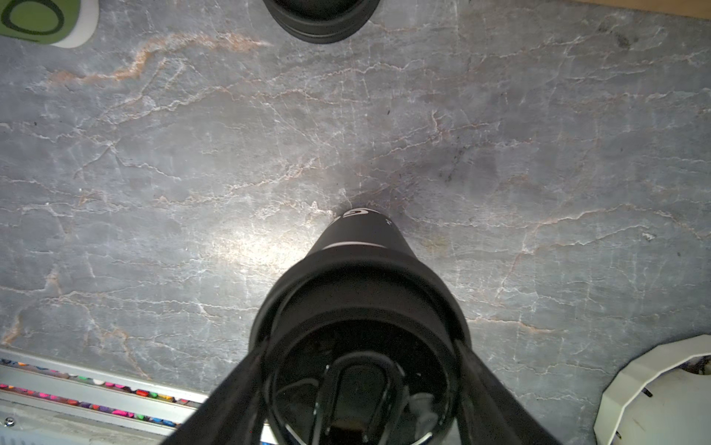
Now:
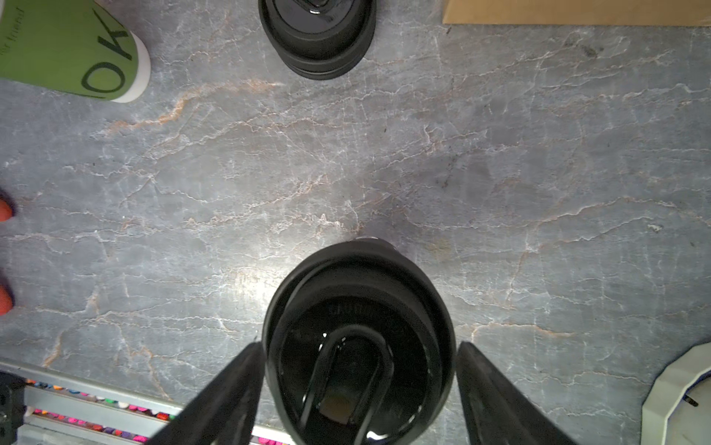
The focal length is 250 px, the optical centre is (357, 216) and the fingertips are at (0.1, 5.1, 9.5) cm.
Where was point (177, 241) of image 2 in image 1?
[148, 220]
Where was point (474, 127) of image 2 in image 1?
[487, 117]
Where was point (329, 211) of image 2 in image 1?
[321, 199]
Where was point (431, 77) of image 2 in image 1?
[446, 54]
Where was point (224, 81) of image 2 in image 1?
[197, 32]
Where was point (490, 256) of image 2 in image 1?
[486, 255]
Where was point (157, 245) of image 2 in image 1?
[124, 224]
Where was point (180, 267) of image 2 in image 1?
[152, 249]
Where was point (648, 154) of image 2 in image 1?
[658, 162]
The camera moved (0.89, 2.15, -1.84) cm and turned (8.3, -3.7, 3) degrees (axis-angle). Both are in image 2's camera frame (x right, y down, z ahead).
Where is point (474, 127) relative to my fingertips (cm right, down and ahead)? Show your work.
Match in image 1: (487, 117)
Lens distortion: small
Without the rotation = (487, 117) rotated by (-8.3, 3.7, -3) degrees = (497, 147)
Disparity in x = 497 - 474 = 23 px
Pixels from centre = 497 - 357 = 140 px
Depth = (focal length * move right - pixels from centre * move ahead) / disparity = (250 * 0.89 - 140 * (-1.84)) / 23 = (222.5 - (-257.6)) / 23 = 480.1 / 23 = 20.9 cm
Right of the camera ≈ 9.8 cm
Down from the camera ≈ -7.0 cm
Offset = (right, down, depth) - fingertips = (9.8, -7.0, 20.9) - (0.1, 5.1, 9.5) = (9.7, -12.1, 11.4) cm
Would the fingertips close on that exact spot? no
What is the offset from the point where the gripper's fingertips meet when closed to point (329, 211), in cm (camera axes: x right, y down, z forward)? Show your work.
Match in image 1: (321, 199)
Lens distortion: small
Without the rotation = (321, 199) rotated by (-8.3, 3.7, -3) degrees = (337, 237)
Disparity in y = 237 - 211 = 26 px
Pixels from centre = 237 - 216 = 21 px
Depth = (focal length * move down - pixels from centre * move ahead) / disparity = (250 * 2.15 - 21 * (-1.84)) / 26 = (537.5 - (-38.64)) / 26 = 576.14 / 26 = 22.2 cm
Right of the camera = (x - centre x) * depth / focal length = (329 - 357) * 22.2 / 250 = -2.5 cm
Down from the camera = (y - centre y) * depth / focal length = (211 - 216) * 22.2 / 250 = -0.4 cm
Offset = (right, down, depth) - fingertips = (-2.5, -0.4, 22.2) - (0.1, 5.1, 9.5) = (-2.6, -5.5, 12.7) cm
Would the fingertips close on that exact spot? no
